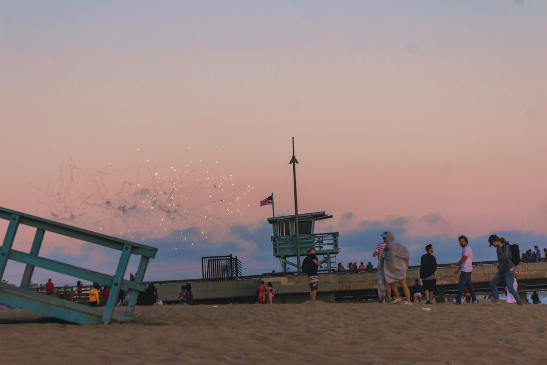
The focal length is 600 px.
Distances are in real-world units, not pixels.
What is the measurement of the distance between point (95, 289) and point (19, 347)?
57.6 feet

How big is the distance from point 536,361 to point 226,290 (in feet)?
102

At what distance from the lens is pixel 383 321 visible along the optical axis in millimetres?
12095

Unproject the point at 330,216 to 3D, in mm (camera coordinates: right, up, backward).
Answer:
(4571, -2722, -48162)

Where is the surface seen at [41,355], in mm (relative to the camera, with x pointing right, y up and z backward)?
(-2911, -2175, -7557)

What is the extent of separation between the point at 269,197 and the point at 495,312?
30733mm

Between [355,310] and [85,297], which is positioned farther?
[85,297]

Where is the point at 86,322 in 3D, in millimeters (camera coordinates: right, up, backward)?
(-3407, -2544, -10966)

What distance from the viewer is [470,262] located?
56.3 feet

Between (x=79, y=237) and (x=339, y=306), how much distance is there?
790cm

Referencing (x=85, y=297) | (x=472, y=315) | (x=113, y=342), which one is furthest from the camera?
(x=85, y=297)

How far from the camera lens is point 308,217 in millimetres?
46846

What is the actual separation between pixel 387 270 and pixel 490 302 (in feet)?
16.2

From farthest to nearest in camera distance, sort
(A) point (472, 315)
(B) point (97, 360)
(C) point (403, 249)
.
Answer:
(C) point (403, 249)
(A) point (472, 315)
(B) point (97, 360)

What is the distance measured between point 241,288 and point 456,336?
1127 inches

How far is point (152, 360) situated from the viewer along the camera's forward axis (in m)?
7.39

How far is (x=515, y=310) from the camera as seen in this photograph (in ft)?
49.8

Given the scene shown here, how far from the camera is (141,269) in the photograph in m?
11.1

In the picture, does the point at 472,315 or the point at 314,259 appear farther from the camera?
the point at 314,259

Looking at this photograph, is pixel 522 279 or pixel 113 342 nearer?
pixel 113 342

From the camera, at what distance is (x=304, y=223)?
47.3m

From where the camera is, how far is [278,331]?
10.4 metres

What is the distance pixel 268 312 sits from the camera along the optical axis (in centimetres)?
1437
